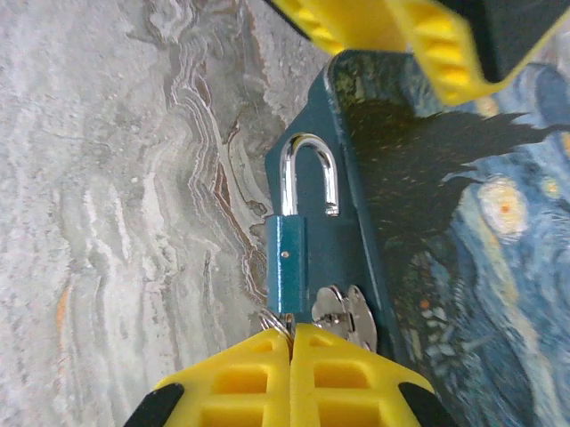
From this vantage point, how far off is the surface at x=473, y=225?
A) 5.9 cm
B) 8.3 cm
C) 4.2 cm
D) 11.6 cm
D)
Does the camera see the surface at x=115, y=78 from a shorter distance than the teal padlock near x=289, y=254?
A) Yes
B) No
B)
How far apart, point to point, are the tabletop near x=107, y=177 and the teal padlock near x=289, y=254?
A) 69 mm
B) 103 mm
B)
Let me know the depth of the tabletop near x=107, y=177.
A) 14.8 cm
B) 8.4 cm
A)
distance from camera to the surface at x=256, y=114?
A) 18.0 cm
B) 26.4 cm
A)
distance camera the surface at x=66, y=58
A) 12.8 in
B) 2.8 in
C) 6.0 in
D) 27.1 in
C)
